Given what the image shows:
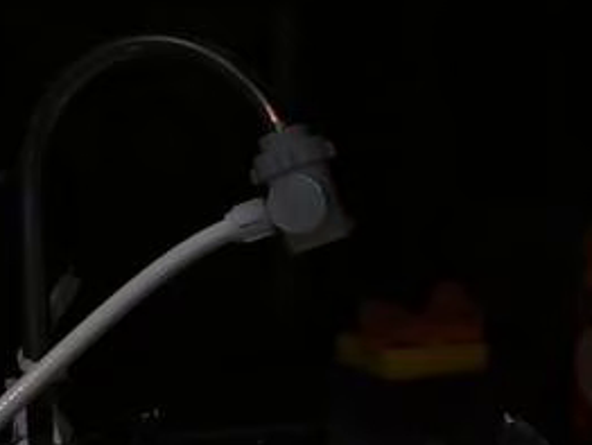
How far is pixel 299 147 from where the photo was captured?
1.467 ft

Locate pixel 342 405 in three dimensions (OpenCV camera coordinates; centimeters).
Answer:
(2.9, 11.7, 56.9)

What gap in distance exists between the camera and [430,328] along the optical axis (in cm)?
56.0

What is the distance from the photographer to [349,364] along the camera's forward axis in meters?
0.57

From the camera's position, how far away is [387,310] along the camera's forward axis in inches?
22.57

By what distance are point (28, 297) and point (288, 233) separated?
0.565ft

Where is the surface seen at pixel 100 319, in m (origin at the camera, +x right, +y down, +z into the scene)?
(-0.093, 0.046, 0.422)

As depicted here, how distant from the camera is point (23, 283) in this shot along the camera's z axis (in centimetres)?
50.5

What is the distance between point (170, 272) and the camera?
16.83 inches

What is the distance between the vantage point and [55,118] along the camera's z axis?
491 mm

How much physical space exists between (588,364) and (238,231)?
23.1cm

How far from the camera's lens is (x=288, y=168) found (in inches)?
17.43

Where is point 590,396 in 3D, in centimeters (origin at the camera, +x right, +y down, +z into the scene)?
(17.0, 10.1, 52.2)

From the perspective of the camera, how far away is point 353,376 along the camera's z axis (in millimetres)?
564
